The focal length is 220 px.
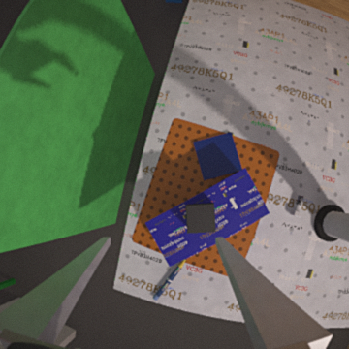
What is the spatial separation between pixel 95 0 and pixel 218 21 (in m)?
0.44

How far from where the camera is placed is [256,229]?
1.538 ft

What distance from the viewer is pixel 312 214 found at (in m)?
0.45

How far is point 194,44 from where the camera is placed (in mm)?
533

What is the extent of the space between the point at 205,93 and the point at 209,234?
0.33 m

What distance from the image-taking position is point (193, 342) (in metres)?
1.17

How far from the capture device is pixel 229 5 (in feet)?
1.75

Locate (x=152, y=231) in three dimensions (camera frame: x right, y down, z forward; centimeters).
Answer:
(-4.2, 10.8, 41.7)

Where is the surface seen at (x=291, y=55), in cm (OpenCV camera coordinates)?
(31.7, -32.5, 49.2)

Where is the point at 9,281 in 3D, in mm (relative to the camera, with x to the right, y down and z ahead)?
(-1363, 878, 1336)

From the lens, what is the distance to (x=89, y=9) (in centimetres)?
57.8

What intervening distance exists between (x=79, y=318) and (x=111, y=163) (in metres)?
1.19

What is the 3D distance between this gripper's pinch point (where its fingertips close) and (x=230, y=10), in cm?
68.1

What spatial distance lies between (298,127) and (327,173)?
0.14 meters

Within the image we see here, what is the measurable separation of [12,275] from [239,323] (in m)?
1.82

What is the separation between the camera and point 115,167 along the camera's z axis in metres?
1.17

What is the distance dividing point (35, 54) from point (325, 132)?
2.541ft

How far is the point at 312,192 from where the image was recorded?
45.6cm

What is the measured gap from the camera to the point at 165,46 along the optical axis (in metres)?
1.39
